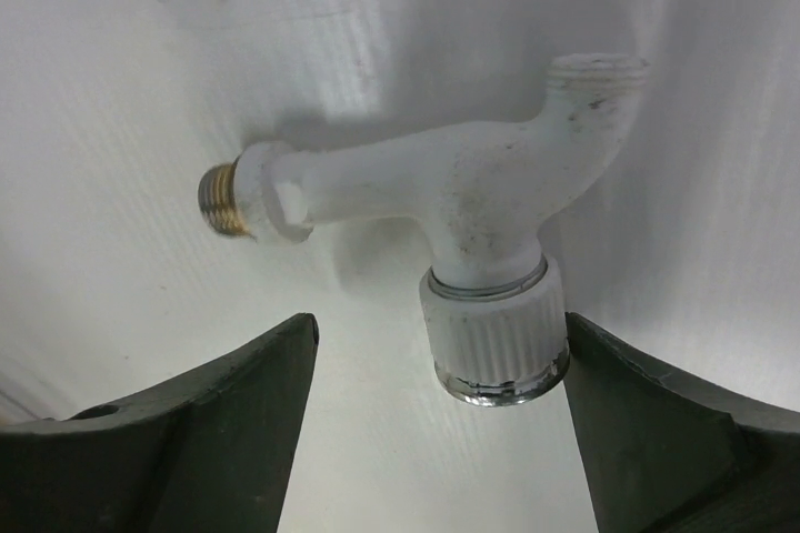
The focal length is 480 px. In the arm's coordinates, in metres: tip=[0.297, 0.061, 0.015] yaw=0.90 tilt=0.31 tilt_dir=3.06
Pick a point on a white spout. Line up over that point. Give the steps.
White spout: pixel (479, 178)
Spot straight below the gripper: (434, 322)
Gap right in the image ≈ 0.011 m
Gap up in the image ≈ 0.056 m
Image right, in the arm's axes = (cos(yaw), sin(yaw)) = (cos(0.90), sin(0.90)) = (0.622, 0.783)
Image up, in the arm's axes = (-sin(yaw), cos(yaw)) = (-0.783, 0.622)
Move = gap right · image right + gap up · image up = 0.011 · (0.622, 0.783) + 0.056 · (-0.783, 0.622) = (-0.037, 0.043) m
Goal = tip + move = (0.297, 0.061) + (-0.037, 0.043) = (0.260, 0.104) m
Length of the move = √((-0.037)² + 0.043²) = 0.057 m
Lined up to begin with (within 0.02 m)? 0.057 ≥ 0.02, so no
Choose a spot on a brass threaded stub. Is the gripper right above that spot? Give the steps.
Brass threaded stub: pixel (215, 194)
Spot straight below the gripper: (434, 322)
Gap right in the image ≈ -0.059 m
Gap up in the image ≈ 0.042 m
Image right, in the arm's axes = (cos(yaw), sin(yaw)) = (cos(0.90), sin(0.90)) = (0.622, 0.783)
Image up, in the arm's axes = (-sin(yaw), cos(yaw)) = (-0.783, 0.622)
Move = gap right · image right + gap up · image up = -0.059 · (0.622, 0.783) + 0.042 · (-0.783, 0.622) = (-0.070, -0.020) m
Goal = tip + move = (0.297, 0.061) + (-0.070, -0.020) = (0.227, 0.041) m
Length of the move = √((-0.070)² + (-0.020)²) = 0.073 m
Lined up (within 0.02 m)? 0.073 ≥ 0.02, so no
